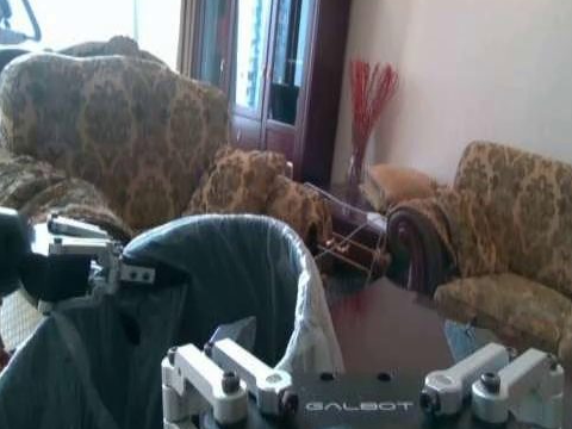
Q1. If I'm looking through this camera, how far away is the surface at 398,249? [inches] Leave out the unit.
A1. 78.2

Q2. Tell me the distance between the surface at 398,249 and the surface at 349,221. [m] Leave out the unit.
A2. 0.385

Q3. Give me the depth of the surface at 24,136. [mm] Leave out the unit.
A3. 1477

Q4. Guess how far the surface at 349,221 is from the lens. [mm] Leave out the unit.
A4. 2293

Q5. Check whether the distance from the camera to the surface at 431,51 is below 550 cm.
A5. Yep

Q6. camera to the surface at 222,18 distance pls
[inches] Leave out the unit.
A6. 144.5

